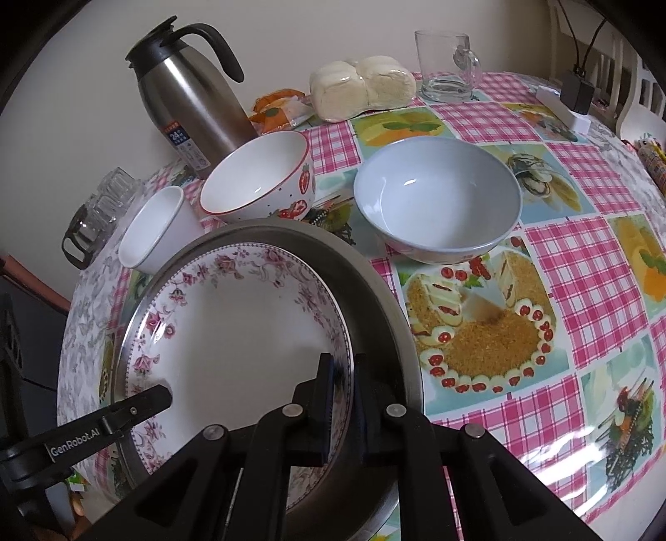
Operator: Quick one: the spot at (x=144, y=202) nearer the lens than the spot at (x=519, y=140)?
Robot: nope
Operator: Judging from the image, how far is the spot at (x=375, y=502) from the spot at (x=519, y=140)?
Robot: 36.6 cm
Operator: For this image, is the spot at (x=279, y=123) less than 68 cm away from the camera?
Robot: yep
